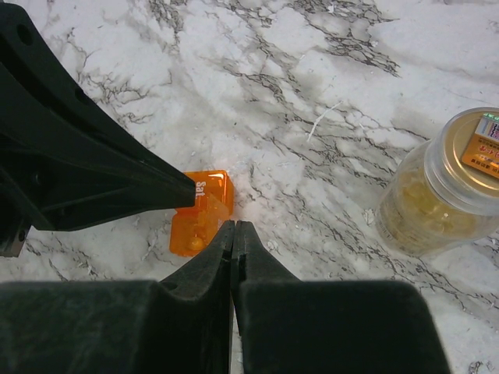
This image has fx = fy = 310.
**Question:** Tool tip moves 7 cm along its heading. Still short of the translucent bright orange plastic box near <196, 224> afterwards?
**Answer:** No

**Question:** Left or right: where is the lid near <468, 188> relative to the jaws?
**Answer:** My answer: right.

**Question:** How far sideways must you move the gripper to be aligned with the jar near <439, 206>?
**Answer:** Probably 8.4 cm right.

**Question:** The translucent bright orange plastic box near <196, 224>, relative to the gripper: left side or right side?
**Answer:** Easy: left.

